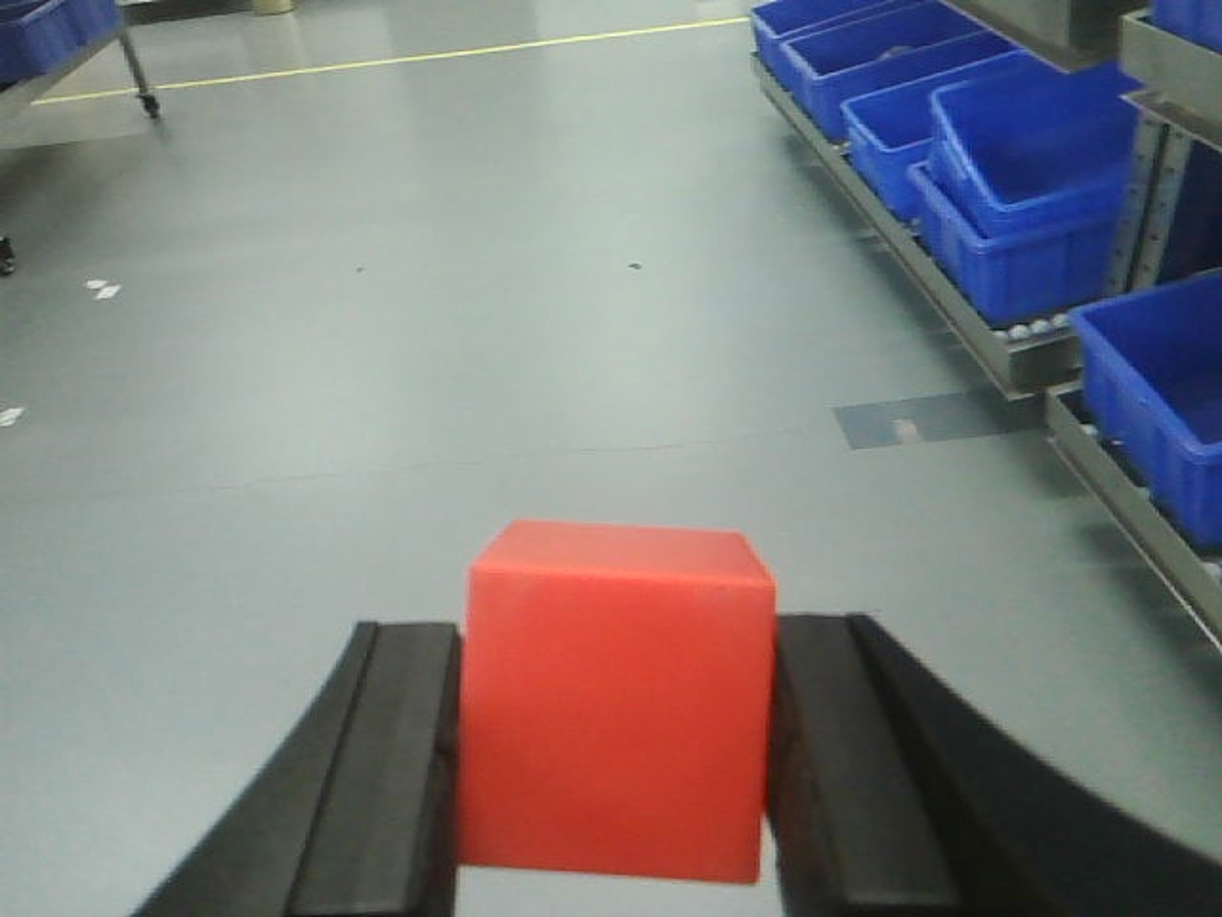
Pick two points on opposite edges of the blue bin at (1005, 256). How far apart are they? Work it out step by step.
Physical size ≈ 31.6 cm
Endpoints: (920, 234), (1103, 282)
Size in pixels = √((1103 - 920)² + (282 - 234)²) = 189 px
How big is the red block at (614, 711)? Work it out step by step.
Physical size ≈ 4.2 cm
Endpoints: (604, 871), (627, 528)
Size in pixels = √((627 - 604)² + (871 - 528)²) = 344 px
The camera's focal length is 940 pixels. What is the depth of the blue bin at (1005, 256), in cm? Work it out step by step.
Distance = focal length × physical size / size in pixels = 940 × 31.6 / 189 = 157.2 cm
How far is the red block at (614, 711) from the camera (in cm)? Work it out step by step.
Distance = focal length × physical size / size in pixels = 940 × 4.2 / 344 = 11.5 cm
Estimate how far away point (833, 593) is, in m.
1.36
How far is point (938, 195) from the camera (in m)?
1.55
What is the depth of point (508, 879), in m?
1.13
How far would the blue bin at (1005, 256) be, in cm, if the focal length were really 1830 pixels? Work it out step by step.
Distance = focal length × physical size / size in pixels = 1830 × 31.6 / 189 = 306.0 cm
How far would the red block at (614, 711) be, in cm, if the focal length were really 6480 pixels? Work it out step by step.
Distance = focal length × physical size / size in pixels = 6480 × 4.2 / 344 = 79.1 cm
